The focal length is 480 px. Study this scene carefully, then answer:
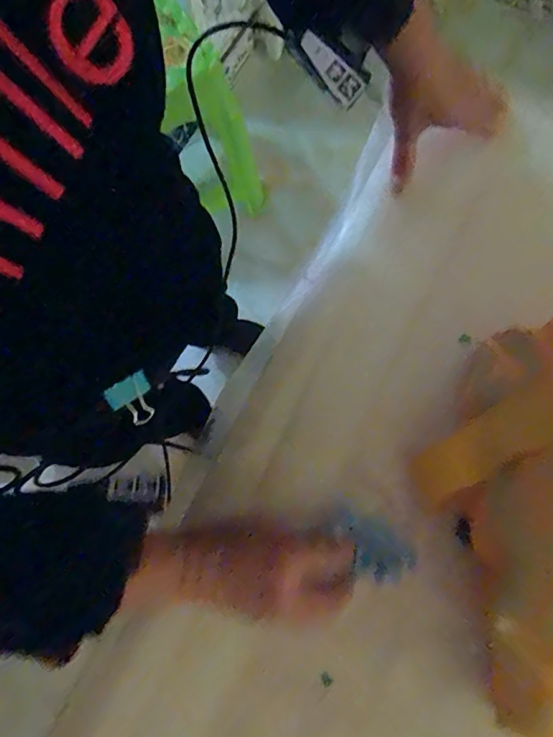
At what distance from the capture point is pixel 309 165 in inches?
16.80

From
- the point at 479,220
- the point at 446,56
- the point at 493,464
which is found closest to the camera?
the point at 493,464

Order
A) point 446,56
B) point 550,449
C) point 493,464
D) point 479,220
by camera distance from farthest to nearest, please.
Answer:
point 479,220 > point 446,56 > point 493,464 > point 550,449

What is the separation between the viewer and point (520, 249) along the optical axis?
1.518 feet

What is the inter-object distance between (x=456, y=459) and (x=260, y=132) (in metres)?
0.33

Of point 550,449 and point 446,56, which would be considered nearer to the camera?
point 550,449

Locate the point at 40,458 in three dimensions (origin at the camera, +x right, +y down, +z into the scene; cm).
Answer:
(-17.6, 6.7, 35.6)

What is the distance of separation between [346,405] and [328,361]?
0.155ft

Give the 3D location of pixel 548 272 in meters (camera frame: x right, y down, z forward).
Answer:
(0.258, -0.091, 0.454)

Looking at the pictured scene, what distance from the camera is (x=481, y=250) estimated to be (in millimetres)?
473

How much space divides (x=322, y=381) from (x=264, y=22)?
0.969ft

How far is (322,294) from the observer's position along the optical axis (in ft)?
1.55

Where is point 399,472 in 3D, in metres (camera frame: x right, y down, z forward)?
(0.106, 0.090, 0.411)

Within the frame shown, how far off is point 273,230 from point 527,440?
288 mm

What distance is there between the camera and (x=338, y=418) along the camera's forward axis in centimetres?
44.0

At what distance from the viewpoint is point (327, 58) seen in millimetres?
369

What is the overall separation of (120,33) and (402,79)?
28.5 cm

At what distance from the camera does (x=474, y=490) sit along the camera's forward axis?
1.209 ft

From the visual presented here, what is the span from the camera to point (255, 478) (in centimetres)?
41.2

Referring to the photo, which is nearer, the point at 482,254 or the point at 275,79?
the point at 275,79

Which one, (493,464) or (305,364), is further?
(305,364)

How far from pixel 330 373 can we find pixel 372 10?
0.955 ft

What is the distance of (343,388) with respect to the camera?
0.45 metres
